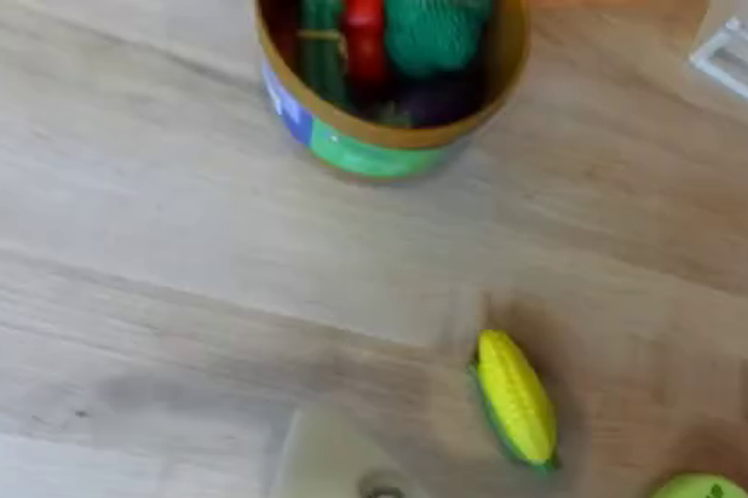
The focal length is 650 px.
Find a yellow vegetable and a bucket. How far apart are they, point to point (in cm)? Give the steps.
Yellow vegetable: at (519, 409), depth ≈ 37.6 cm
Bucket: at (375, 151), depth ≈ 33.6 cm
Offset across the image ≈ 15.8 cm
Depth offset = 37.6 − 33.6 = 4.0 cm
Total distance = √(offset across the image² + depth offset²) = √(15.8² + 4.0²) = 16.3 cm
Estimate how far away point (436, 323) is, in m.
0.40
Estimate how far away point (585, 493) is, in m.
0.41
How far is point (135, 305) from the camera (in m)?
0.35
